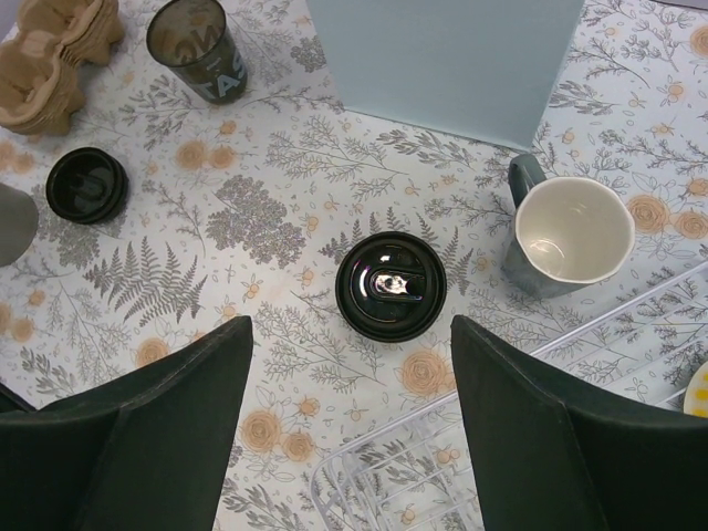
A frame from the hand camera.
From this view, does the loose black lid appear wider than 13 cm?
=> no
For the loose black lid, the stationary target, which direction must the takeout coffee be moved horizontally in the image?
=> left
From the camera's point of view, does the loose black lid need to move closer or farther to get to the takeout coffee?
=> closer
To head to the loose black lid, should the takeout coffee move down or up in the image?
=> up
